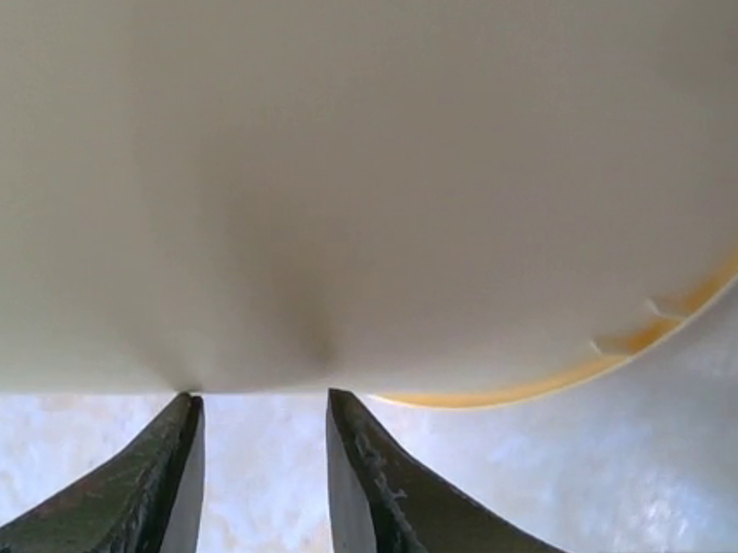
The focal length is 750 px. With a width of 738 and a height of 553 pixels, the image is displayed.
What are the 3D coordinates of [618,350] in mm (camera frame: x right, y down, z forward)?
(67, 21, 212)

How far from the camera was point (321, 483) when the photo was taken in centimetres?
29.2

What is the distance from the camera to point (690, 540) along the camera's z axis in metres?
0.213

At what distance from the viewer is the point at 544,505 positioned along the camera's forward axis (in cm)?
23.8

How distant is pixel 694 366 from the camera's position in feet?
0.710

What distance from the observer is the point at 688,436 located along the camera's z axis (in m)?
0.216

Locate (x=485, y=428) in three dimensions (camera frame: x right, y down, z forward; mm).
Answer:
(38, 51, 252)

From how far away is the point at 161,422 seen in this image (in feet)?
0.384

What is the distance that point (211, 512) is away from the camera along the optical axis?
0.329 m

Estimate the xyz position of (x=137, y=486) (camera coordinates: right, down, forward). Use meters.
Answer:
(-0.029, 0.026, 0.089)

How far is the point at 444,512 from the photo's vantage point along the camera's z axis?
0.283 feet

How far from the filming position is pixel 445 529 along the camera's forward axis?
0.265ft

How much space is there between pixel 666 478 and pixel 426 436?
79 mm

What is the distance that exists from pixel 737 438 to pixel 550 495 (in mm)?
56
